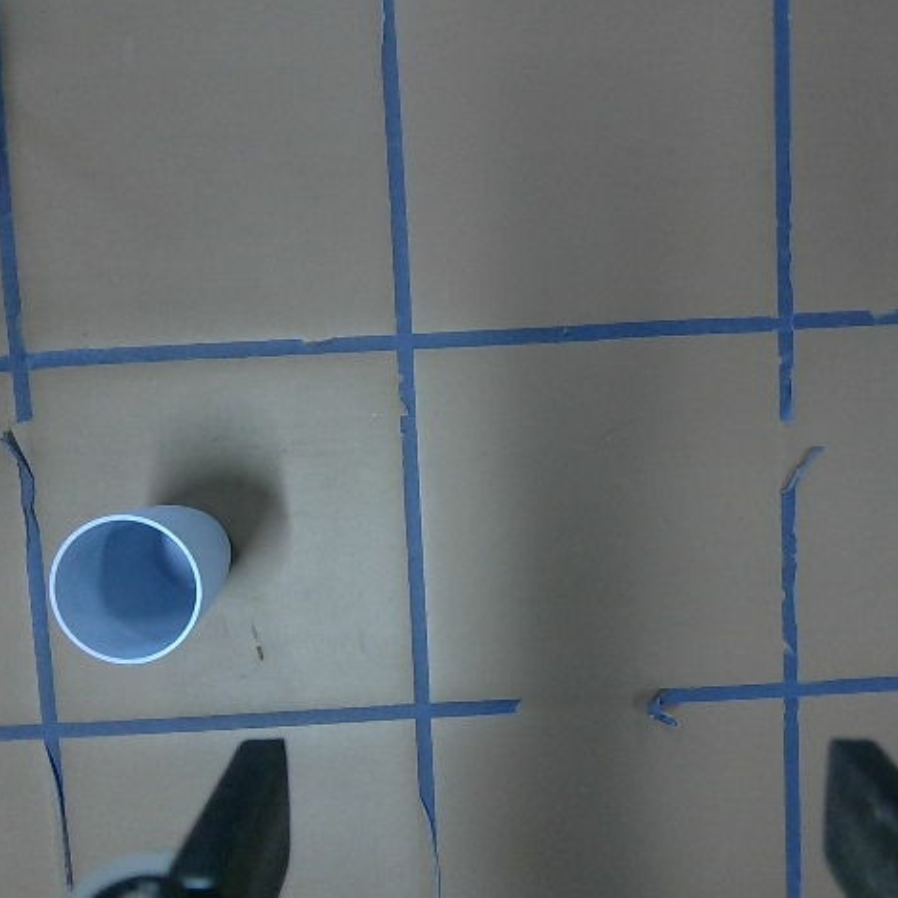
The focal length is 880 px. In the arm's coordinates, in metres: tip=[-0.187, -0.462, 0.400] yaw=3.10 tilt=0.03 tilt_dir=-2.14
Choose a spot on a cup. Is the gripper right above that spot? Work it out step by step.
Cup: at (136, 578)
Spot straight below the gripper: (490, 485)
Gap right in the picture ≈ -0.220 m
Gap up in the picture ≈ -0.054 m
Picture right, in the arm's axes = (cos(yaw), sin(yaw)) = (cos(3.10), sin(3.10)) = (-0.999, 0.042)
Picture up, in the arm's axes = (-sin(yaw), cos(yaw)) = (-0.042, -0.999)
Move = gap right · picture right + gap up · picture up = -0.220 · (-0.999, 0.042) + (-0.054) · (-0.042, -0.999) = (0.222, 0.045) m
New position = tip + move = (-0.187, -0.462) + (0.222, 0.045) = (0.035, -0.417) m
Length of the move = √(0.222² + 0.045²) = 0.227 m
Lined up (within 0.02 m)? 0.227 ≥ 0.02, so no
